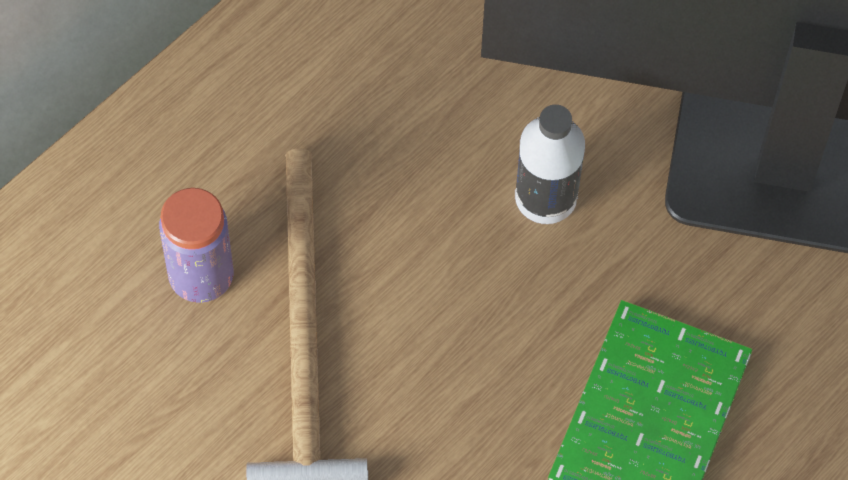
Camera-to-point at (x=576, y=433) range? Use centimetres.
247
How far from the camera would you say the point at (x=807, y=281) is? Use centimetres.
255
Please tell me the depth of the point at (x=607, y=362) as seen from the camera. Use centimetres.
250
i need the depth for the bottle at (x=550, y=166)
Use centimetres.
247
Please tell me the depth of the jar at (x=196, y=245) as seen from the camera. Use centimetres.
242
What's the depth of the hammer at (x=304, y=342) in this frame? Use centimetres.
249
